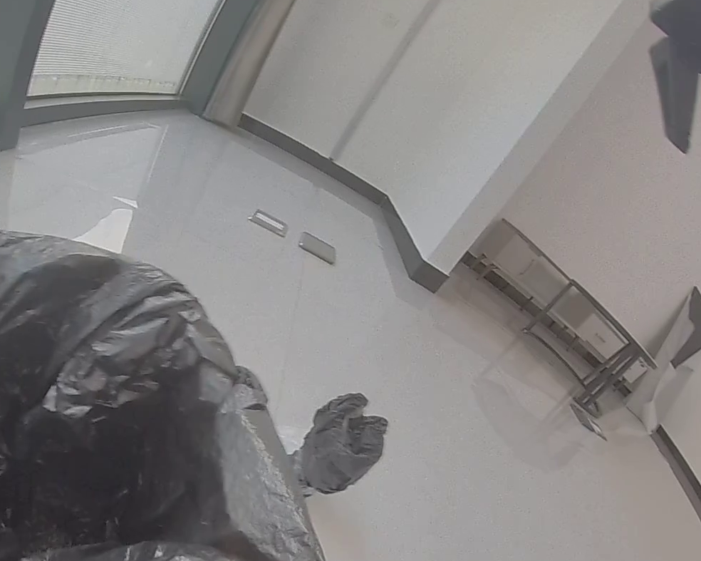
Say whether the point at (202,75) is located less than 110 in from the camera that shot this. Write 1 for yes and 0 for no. 1
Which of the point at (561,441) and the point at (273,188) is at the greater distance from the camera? the point at (273,188)
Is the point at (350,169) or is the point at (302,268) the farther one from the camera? the point at (350,169)
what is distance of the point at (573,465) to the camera 39.2 in
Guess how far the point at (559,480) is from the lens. 33.8 in
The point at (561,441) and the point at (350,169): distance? 79.5 in
